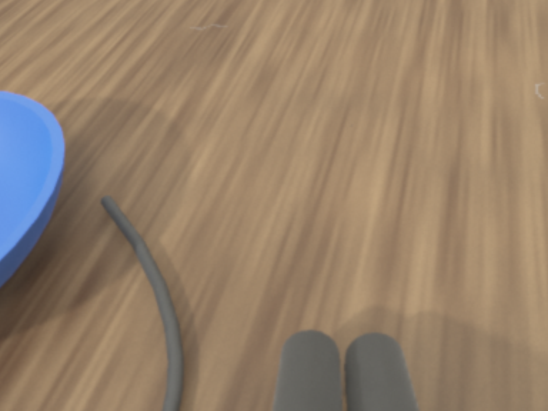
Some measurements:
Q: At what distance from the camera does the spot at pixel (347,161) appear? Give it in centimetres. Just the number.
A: 15.4
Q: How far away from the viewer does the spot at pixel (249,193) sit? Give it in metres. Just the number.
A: 0.152
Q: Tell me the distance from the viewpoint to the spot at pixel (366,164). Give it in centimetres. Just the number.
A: 15.2
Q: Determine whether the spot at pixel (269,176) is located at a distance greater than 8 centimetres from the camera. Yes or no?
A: yes
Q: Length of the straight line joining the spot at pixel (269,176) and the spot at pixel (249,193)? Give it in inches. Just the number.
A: 0.3
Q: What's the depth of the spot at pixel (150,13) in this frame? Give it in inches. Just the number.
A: 9.6
